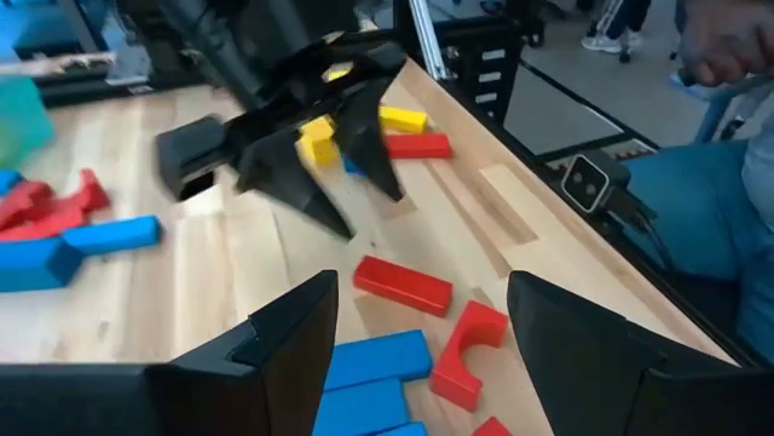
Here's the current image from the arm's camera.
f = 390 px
1. Reading across the image the way English is read, which one comes later, the red block seen at (399, 284) or the long blue block seen at (105, 237)?
The red block.
2. When passing the long blue block seen at (105, 237) over to the red block seen at (399, 284), does the object travel rightward in the photo?
Yes.
